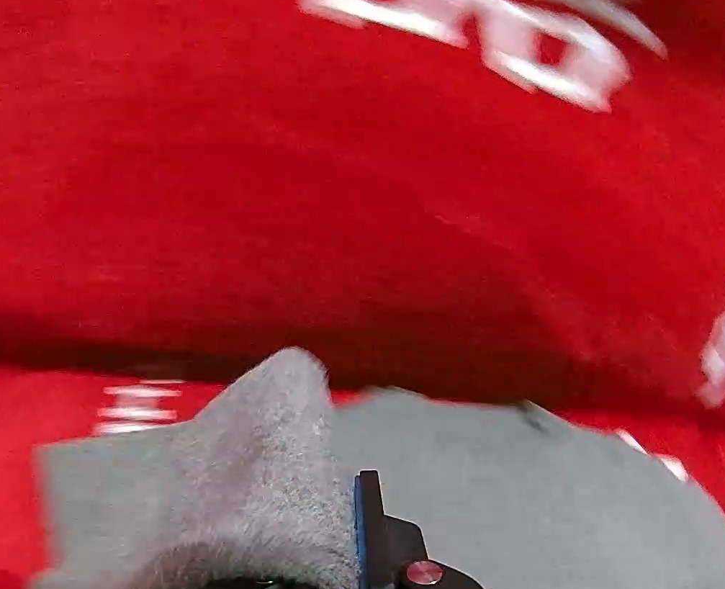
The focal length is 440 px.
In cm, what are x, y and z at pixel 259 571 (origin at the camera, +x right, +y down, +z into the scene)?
(-1.9, 5.0, 6.8)

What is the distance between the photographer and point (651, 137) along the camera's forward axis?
0.259 metres

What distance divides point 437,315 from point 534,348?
8.4cm

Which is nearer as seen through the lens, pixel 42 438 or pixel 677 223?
pixel 42 438

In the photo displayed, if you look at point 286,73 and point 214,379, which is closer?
point 286,73

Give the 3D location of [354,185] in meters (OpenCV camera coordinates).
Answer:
(-0.004, -0.059, 0.234)

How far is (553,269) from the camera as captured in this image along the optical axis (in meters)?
0.266

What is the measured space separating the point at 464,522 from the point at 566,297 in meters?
0.163

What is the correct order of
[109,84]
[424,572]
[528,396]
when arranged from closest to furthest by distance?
[424,572], [109,84], [528,396]

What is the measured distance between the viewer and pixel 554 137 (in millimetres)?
246

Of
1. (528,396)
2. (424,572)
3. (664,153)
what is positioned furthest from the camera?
(528,396)

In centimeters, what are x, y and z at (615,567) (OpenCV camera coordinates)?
(18.9, 18.7, 23.8)

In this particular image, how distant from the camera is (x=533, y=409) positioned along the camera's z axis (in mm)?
356

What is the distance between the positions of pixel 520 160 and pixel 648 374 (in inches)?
9.21

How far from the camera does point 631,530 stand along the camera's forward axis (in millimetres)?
270

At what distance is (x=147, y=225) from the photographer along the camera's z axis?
0.228 metres

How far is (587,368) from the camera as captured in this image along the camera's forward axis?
317mm

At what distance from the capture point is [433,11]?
224 millimetres

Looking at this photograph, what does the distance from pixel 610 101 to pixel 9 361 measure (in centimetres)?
48.8

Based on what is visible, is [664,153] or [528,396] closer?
[664,153]

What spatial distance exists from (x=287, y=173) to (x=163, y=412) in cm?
17.5

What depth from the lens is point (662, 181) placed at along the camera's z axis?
267 millimetres

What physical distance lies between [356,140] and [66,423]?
0.843 ft
